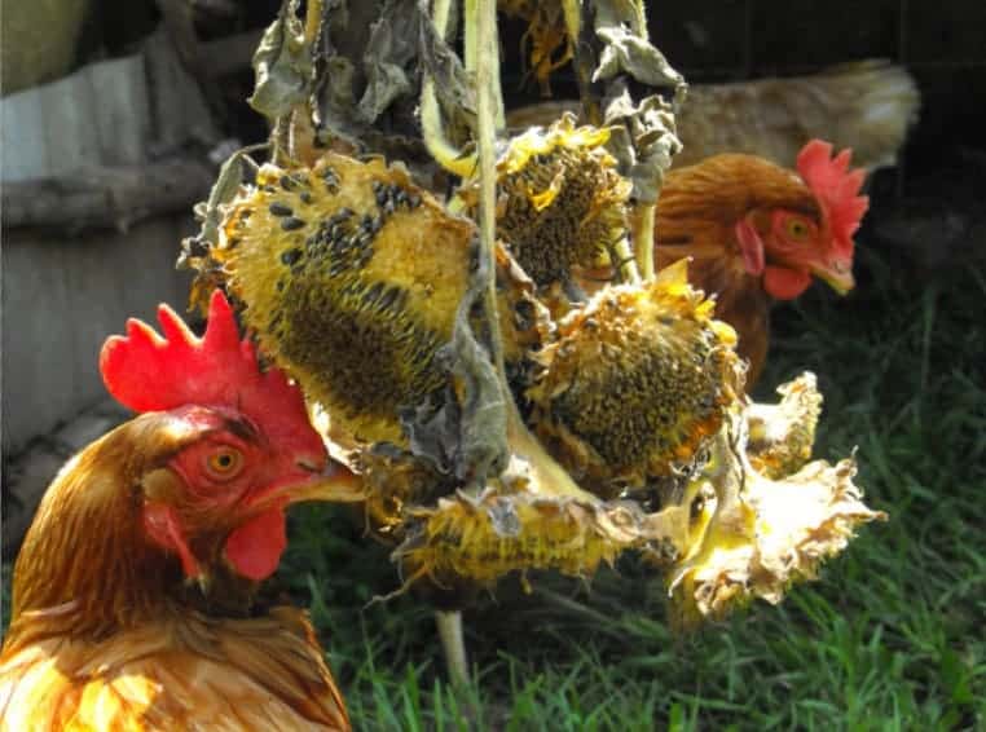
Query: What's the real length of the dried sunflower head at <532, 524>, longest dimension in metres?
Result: 0.104 meters
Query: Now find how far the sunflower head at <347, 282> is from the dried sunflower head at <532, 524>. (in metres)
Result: 0.118 meters
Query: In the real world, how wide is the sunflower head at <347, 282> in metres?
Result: 0.106 meters
